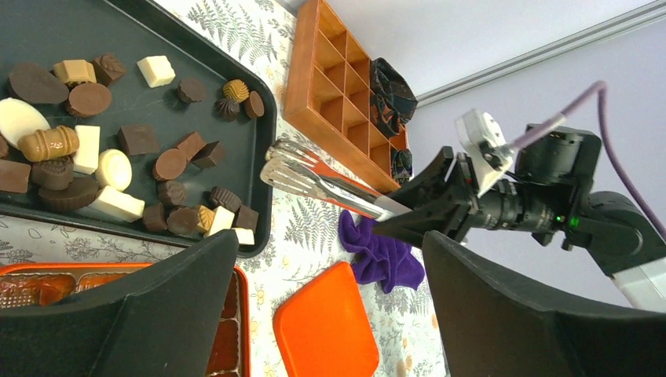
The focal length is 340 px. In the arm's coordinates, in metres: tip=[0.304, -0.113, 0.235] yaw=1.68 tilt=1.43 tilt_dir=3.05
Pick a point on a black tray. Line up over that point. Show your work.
Black tray: at (59, 31)
Where the gripper would land: (106, 287)
Offset right in the picture ≈ -0.095 m
Offset up in the picture ≈ 0.199 m
Picture right, in the arm's axes = (cos(yaw), sin(yaw)) = (cos(1.68), sin(1.68)) = (-0.109, 0.994)
Picture up, in the arm's axes = (-sin(yaw), cos(yaw)) = (-0.994, -0.109)
Move = offset right * picture right + offset up * picture up = -0.095 * (-0.109, 0.994) + 0.199 * (-0.994, -0.109) = (-0.187, -0.116) m
Target = tip + move = (0.304, -0.113) + (-0.187, -0.116) = (0.117, -0.229) m
Distance to move = sqrt((-0.187)^2 + (-0.116)^2) = 0.220 m
Lined up before the move (within 0.02 m)? 0.220 >= 0.02, so no
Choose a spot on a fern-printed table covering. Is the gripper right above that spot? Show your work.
Fern-printed table covering: at (248, 27)
Where the gripper would land: (106, 287)
Offset right in the picture ≈ 0.082 m
Offset up in the picture ≈ 0.383 m
Picture right, in the arm's axes = (cos(yaw), sin(yaw)) = (cos(1.68), sin(1.68)) = (-0.109, 0.994)
Picture up, in the arm's axes = (-sin(yaw), cos(yaw)) = (-0.994, -0.109)
Move = offset right * picture right + offset up * picture up = 0.082 * (-0.109, 0.994) + 0.383 * (-0.994, -0.109) = (-0.390, 0.040) m
Target = tip + move = (0.304, -0.113) + (-0.390, 0.040) = (-0.086, -0.073) m
Distance to move = sqrt((-0.390)^2 + 0.040^2) = 0.392 m
Lined up (within 0.02 m)? 0.392 >= 0.02, so no
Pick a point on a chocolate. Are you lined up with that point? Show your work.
Chocolate: at (35, 86)
Where the gripper would land: (106, 287)
Offset right in the picture ≈ -0.094 m
Offset up in the picture ≈ 0.129 m
Picture right, in the arm's axes = (cos(yaw), sin(yaw)) = (cos(1.68), sin(1.68)) = (-0.109, 0.994)
Picture up, in the arm's axes = (-sin(yaw), cos(yaw)) = (-0.994, -0.109)
Move = offset right * picture right + offset up * picture up = -0.094 * (-0.109, 0.994) + 0.129 * (-0.994, -0.109) = (-0.118, -0.107) m
Target = tip + move = (0.304, -0.113) + (-0.118, -0.107) = (0.186, -0.220) m
Distance to move = sqrt((-0.118)^2 + (-0.107)^2) = 0.159 m
Lined up (within 0.02 m)? 0.159 >= 0.02, so no
